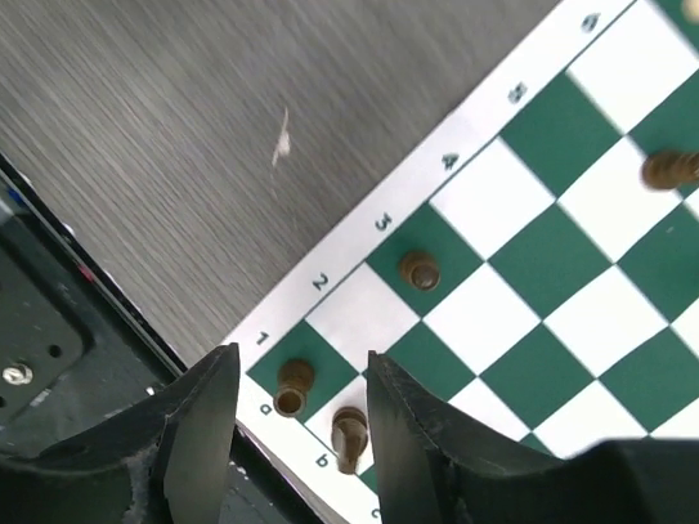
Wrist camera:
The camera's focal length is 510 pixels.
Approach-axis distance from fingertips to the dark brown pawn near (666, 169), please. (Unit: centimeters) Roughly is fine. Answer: 8 cm.
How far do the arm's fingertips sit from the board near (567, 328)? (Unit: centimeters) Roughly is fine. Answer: 13 cm.
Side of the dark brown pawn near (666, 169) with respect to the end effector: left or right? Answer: Right.
